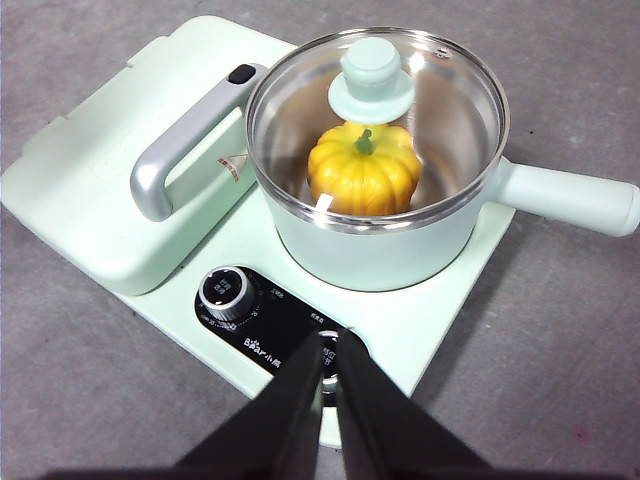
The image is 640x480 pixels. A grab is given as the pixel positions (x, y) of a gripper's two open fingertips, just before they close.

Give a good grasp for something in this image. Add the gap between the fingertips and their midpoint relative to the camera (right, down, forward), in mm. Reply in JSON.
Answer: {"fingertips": [[205, 260], [253, 342]], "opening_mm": 75, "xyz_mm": [-69, 42, 312]}

